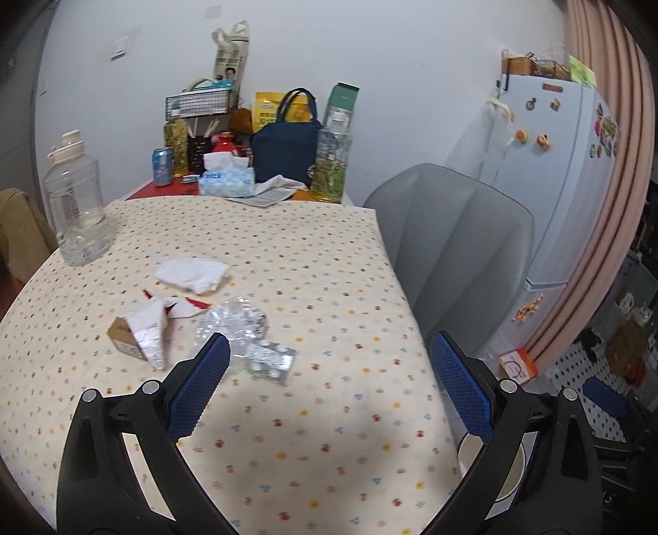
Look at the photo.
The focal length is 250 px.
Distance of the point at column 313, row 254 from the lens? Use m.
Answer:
0.418 meters from the camera.
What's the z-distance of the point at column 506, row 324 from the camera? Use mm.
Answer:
Around 882 millimeters.
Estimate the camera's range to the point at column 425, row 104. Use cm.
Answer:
The point at column 425, row 104 sits about 87.3 centimeters away.
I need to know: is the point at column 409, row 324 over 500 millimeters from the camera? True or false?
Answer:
false
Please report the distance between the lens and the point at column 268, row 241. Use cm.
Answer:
Around 42.7 centimeters.
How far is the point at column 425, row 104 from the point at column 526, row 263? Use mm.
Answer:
About 829 millimeters, straight-line.
